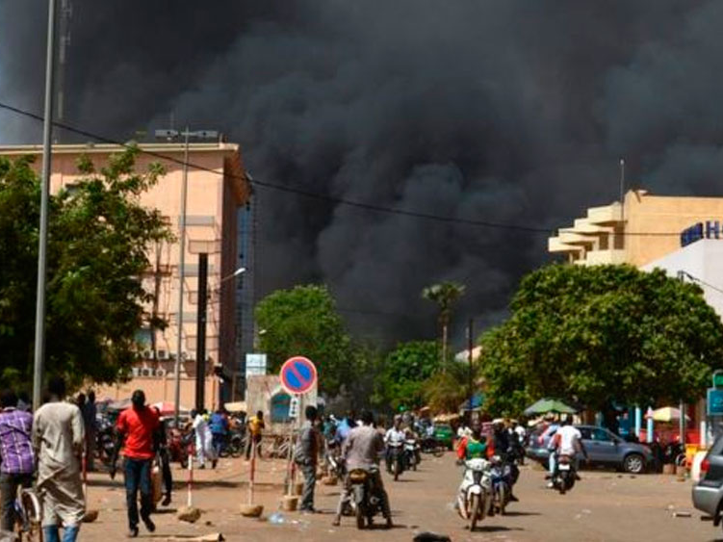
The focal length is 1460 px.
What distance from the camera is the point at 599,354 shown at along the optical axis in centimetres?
5917

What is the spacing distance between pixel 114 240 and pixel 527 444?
2605 cm

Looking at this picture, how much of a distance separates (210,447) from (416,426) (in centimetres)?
2638

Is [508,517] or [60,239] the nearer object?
[508,517]

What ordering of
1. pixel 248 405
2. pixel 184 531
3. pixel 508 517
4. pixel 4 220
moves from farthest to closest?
1. pixel 248 405
2. pixel 4 220
3. pixel 508 517
4. pixel 184 531

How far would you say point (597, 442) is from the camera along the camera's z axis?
5096 centimetres

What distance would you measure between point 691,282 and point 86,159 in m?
39.2

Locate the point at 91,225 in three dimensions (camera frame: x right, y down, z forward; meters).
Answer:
(-6.12, -1.03, 33.27)

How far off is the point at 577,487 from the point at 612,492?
2.42 m

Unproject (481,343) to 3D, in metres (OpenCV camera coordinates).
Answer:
(6.15, 3.69, 74.76)

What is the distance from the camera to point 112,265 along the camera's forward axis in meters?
32.7

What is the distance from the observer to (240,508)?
968 inches

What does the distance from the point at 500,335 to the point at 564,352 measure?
701 centimetres

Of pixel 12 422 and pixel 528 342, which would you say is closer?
pixel 12 422

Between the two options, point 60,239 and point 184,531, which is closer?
point 184,531

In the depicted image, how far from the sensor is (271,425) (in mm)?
55533

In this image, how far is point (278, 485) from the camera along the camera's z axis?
3533 centimetres

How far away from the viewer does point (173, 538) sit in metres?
18.8

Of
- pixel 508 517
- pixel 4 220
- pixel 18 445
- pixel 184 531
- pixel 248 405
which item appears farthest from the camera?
pixel 248 405

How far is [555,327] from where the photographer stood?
2389 inches

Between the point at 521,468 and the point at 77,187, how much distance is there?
80.7 ft

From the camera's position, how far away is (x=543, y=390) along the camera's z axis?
61.8m

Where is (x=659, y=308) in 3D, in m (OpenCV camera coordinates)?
(12.33, 1.55, 60.36)
